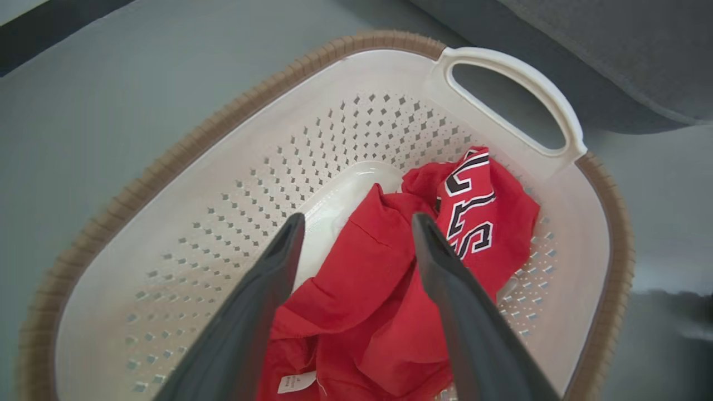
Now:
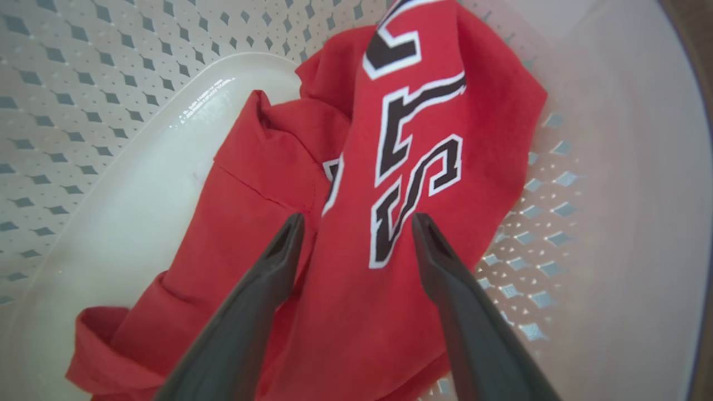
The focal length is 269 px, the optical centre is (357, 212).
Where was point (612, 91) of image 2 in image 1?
[571, 209]
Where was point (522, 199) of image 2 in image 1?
[529, 263]
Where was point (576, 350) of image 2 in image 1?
[545, 341]
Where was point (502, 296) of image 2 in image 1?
[512, 318]
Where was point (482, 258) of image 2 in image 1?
[502, 296]
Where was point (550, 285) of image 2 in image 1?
[537, 309]
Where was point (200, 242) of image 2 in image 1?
[332, 262]
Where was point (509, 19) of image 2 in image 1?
[518, 169]
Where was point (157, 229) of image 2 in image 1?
[304, 252]
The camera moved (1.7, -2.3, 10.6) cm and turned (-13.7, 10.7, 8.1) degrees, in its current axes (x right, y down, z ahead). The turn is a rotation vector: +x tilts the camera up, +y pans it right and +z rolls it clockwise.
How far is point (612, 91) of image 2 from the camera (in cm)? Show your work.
Match in image 1: (571, 209)
Lens distortion: too large to triangulate
Depth: about 8.9 cm
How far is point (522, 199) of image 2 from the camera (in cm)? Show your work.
Match in image 1: (529, 263)
Lens distortion: small
Corrected for the turn = (529, 263) rotated by (13.7, -10.7, -8.1) degrees = (465, 177)
Parallax in x = 465 - 522 = -57 px
Pixels from centre = 465 - 357 = 108 px
Depth = (focal length * move right - pixels from centre * move ahead) / parallax = (269 * 1.7 - 108 * 10.6) / (-57) = (457.3 - 1144.8) / (-57) = -687.5 / (-57) = 12.1 cm
